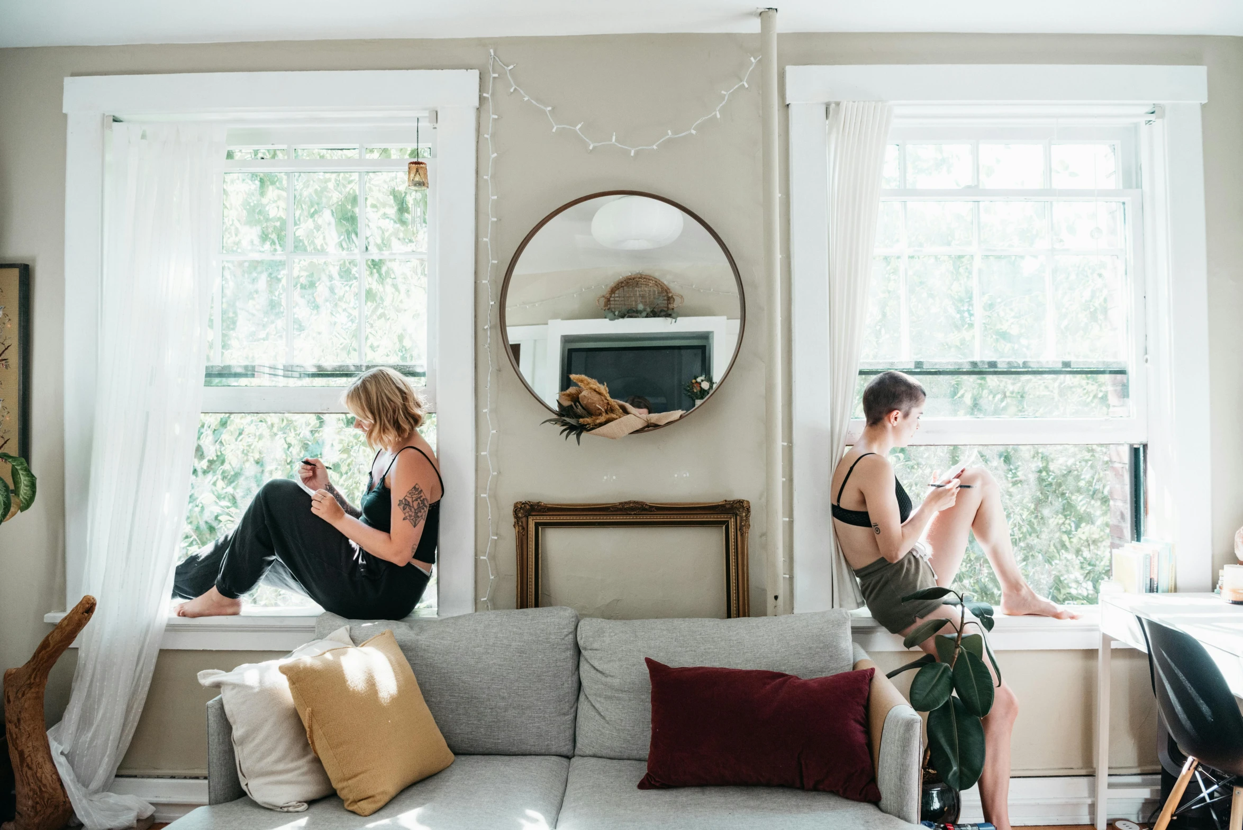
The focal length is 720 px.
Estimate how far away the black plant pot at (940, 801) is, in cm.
202.3
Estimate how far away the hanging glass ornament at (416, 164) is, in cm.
254.3
